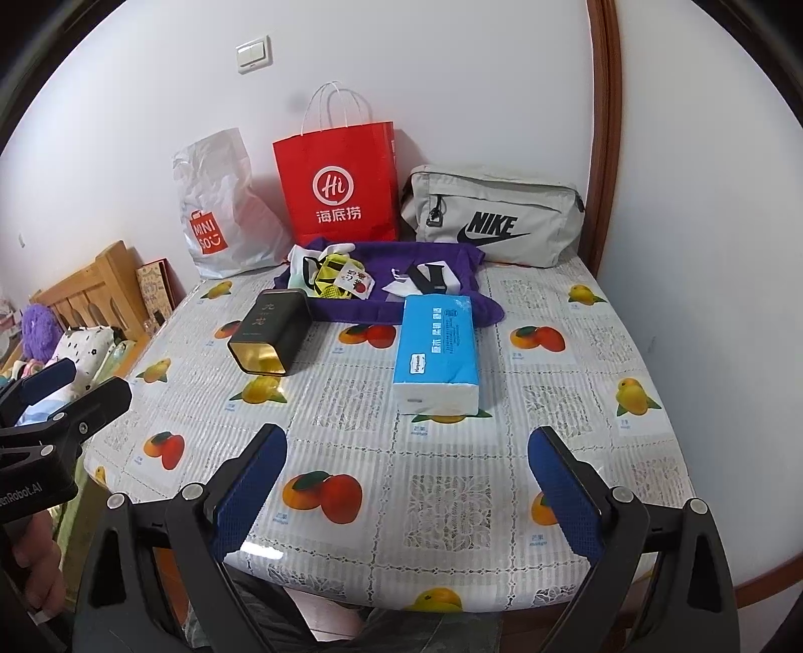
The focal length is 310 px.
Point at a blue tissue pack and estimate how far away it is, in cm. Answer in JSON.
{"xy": [436, 377], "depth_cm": 30.5}
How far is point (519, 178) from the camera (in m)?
0.516
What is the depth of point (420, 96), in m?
0.513
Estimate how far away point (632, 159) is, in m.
0.456
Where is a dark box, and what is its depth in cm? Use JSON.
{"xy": [266, 343], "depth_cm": 35.4}
